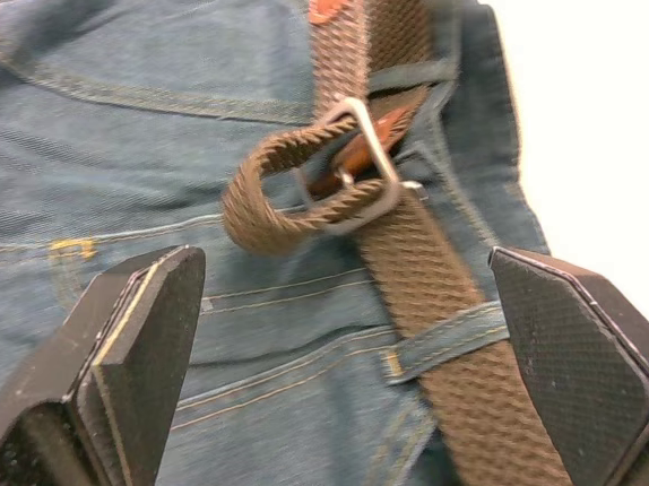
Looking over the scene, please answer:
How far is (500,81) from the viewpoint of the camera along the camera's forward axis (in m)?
0.229

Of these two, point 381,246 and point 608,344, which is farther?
point 381,246

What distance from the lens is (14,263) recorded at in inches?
7.59

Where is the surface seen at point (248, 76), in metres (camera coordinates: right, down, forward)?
(-0.043, -0.093, 0.250)

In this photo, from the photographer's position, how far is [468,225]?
0.643 feet

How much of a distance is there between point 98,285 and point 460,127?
0.646 feet

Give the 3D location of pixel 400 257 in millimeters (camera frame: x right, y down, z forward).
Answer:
(31, 6, 185)

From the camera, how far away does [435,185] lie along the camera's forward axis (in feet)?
0.656

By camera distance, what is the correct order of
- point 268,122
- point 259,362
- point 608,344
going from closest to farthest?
point 608,344
point 259,362
point 268,122

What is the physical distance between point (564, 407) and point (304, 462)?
0.111 m

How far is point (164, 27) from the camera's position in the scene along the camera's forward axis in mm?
262

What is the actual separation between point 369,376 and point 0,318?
0.154 m

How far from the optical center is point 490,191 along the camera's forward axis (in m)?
0.215

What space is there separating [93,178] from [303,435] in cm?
15.7

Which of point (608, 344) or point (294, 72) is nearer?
point (608, 344)

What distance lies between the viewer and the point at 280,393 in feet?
0.564

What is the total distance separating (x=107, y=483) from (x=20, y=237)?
17.5 centimetres

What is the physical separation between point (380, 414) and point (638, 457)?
0.374ft

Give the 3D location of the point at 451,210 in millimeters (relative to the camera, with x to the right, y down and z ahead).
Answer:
(56, -14, 198)

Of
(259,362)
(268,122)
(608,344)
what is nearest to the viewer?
(608,344)

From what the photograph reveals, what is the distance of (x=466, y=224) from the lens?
0.644ft

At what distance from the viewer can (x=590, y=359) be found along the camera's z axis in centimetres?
6.8

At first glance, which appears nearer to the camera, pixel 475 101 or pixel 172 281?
pixel 172 281
